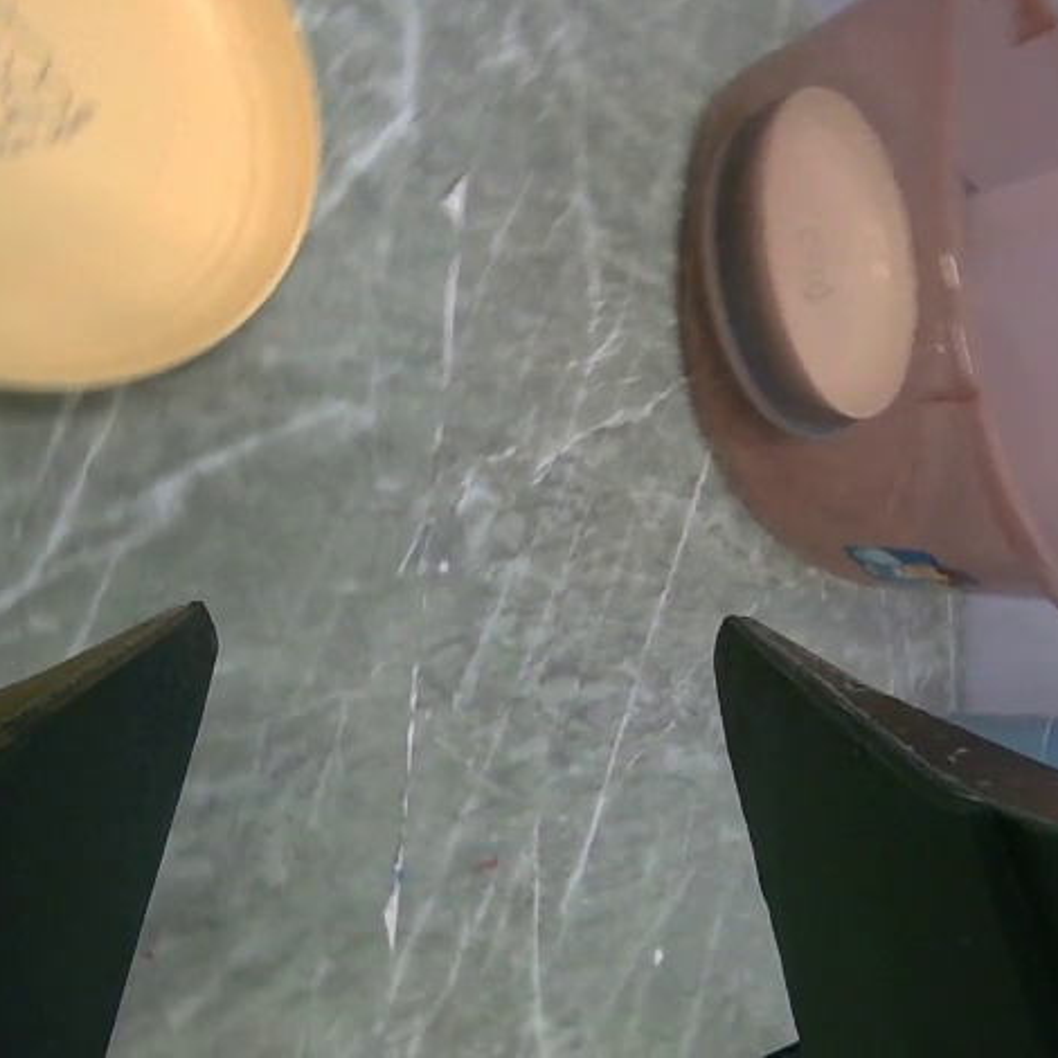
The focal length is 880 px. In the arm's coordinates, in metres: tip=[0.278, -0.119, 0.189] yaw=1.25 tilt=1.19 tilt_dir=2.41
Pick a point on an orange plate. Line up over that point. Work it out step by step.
Orange plate: at (50, 178)
Spot straight below the gripper: (87, 631)
Offset right in the image ≈ -0.025 m
Offset up in the image ≈ 0.140 m
Image right, in the arm's axes = (cos(yaw), sin(yaw)) = (cos(1.25), sin(1.25)) = (0.315, 0.949)
Image up, in the arm's axes = (-sin(yaw), cos(yaw)) = (-0.949, 0.315)
Move = offset right · image right + offset up · image up = -0.025 · (0.315, 0.949) + 0.140 · (-0.949, 0.315) = (-0.141, 0.020) m
Target = tip + move = (0.278, -0.119) + (-0.141, 0.020) = (0.137, -0.099) m
Distance to move = √((-0.141)² + 0.020²) = 0.142 m
Lined up before moving (within 0.02 m)? 0.142 ≥ 0.02, so no
